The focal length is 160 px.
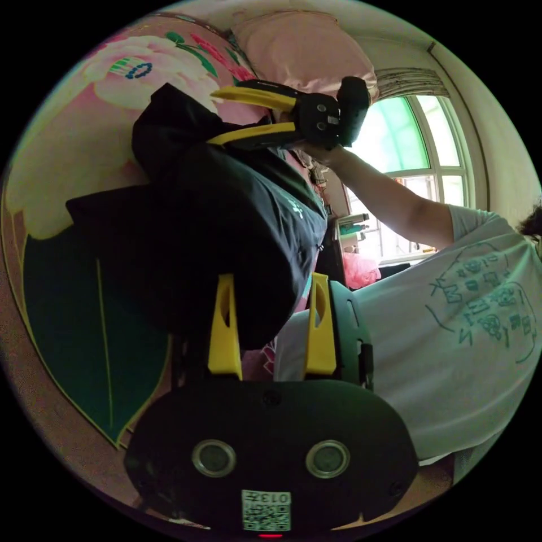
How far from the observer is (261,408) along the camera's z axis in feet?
0.138

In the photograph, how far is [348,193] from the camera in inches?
54.22

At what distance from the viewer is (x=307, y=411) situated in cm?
4.1

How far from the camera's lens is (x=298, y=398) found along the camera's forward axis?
45 mm

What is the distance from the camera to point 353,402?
0.138ft

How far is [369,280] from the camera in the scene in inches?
46.42

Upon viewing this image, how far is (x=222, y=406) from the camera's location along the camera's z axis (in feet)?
0.136

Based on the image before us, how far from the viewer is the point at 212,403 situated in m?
0.042

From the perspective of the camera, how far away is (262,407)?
0.042 m
